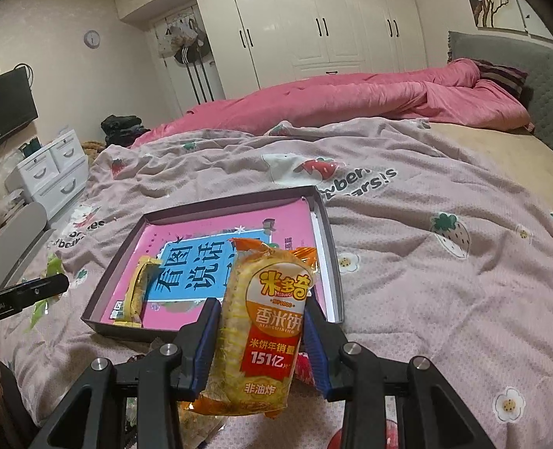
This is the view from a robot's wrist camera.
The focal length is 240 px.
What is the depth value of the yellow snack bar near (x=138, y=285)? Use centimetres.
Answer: 24.8cm
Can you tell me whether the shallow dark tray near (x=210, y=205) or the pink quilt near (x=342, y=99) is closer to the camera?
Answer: the shallow dark tray
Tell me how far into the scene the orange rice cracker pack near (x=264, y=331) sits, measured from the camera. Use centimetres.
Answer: 9.5cm
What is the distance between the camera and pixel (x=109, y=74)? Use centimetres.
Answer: 167.2cm
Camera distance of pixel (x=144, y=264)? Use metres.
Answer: 0.271m
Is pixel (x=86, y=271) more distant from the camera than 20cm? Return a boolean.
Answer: true
